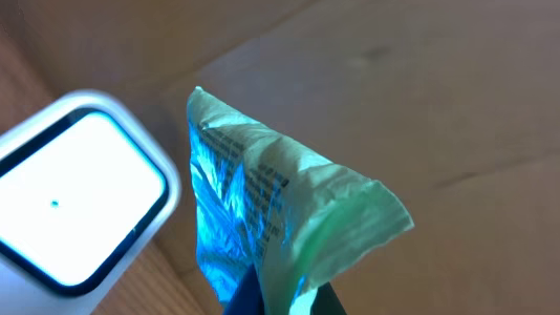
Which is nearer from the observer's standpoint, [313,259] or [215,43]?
[313,259]

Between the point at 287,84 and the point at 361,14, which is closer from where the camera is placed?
the point at 361,14

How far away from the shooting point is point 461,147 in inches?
8.03

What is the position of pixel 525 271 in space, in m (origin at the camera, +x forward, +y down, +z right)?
(0.218, 0.076, 0.163)

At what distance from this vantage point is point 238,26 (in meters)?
0.222

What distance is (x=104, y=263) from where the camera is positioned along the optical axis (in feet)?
0.563

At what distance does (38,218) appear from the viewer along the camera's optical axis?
0.156 metres

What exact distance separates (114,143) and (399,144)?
16.8 cm

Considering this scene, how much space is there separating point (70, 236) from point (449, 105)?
21.4cm

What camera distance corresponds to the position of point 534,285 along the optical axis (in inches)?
8.64

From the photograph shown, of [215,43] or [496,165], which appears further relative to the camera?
[215,43]

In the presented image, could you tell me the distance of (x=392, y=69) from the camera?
20.1 cm

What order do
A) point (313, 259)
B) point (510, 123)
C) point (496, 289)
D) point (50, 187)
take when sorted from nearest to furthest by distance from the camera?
point (313, 259), point (50, 187), point (510, 123), point (496, 289)

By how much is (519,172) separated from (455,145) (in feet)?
0.133

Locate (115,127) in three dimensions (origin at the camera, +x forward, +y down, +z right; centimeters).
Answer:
(18.8, -1.6, -8.9)

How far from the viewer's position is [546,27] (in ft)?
0.562

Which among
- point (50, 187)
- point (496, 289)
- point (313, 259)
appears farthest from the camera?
point (496, 289)

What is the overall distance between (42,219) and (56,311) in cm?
4.1

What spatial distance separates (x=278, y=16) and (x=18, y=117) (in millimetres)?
188

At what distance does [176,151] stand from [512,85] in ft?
0.753

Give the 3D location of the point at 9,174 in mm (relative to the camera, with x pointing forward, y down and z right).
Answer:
(151, 8, -118)

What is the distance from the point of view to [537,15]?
17.1 cm

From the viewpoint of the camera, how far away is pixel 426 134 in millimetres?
208
